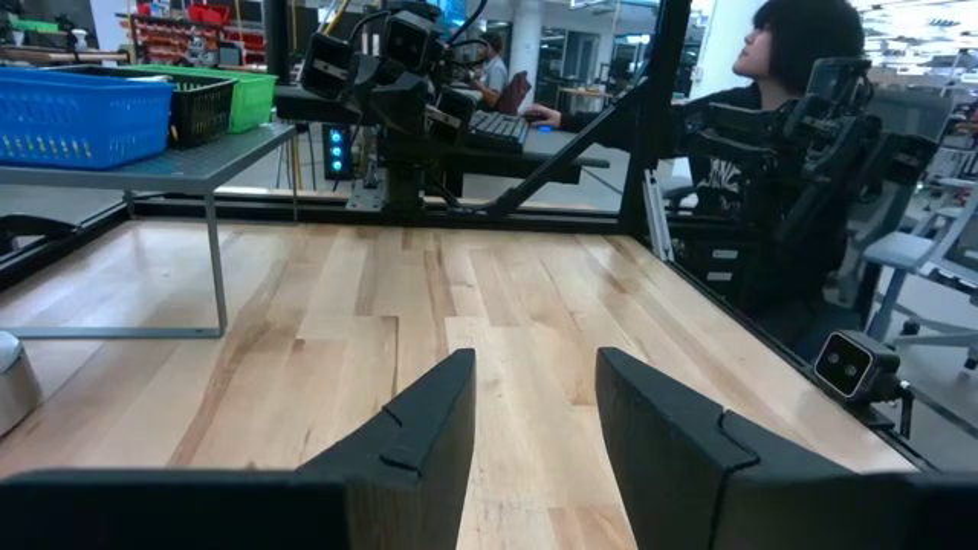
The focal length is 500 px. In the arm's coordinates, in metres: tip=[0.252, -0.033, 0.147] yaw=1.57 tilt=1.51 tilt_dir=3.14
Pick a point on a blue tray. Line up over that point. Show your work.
Blue tray: at (80, 121)
Where the gripper would land: below the picture
Gap right in the picture ≈ -0.299 m
Gap up in the picture ≈ 0.261 m
Picture right, in the arm's axes = (cos(yaw), sin(yaw)) = (cos(1.57), sin(1.57)) = (0.001, 1.000)
Picture up, in the arm's axes = (-sin(yaw), cos(yaw)) = (-1.000, 0.001)
Move = gap right * picture right + gap up * picture up = -0.299 * (0.001, 1.000) + 0.261 * (-1.000, 0.001) = (-0.261, -0.299) m
Target = tip + move = (0.252, -0.033) + (-0.261, -0.299) = (-0.009, -0.332) m
Length of the move = sqrt((-0.261)^2 + (-0.299)^2) = 0.397 m
Lined up before the move (within 0.02 m)? 0.397 >= 0.02, so no
